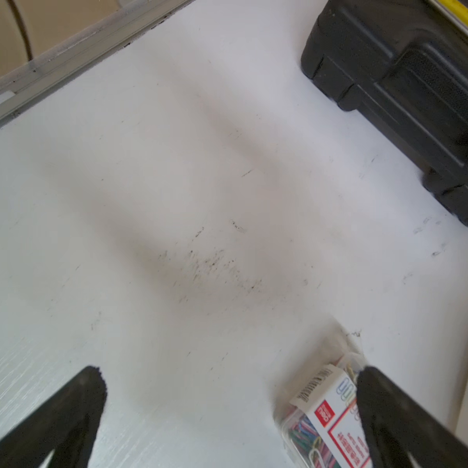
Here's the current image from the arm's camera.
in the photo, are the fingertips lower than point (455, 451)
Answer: no
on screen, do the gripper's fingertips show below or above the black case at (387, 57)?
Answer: below
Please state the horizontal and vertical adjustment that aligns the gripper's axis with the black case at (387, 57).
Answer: 11.9 centimetres right; 11.0 centimetres up
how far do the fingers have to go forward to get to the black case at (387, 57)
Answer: 17.3 centimetres
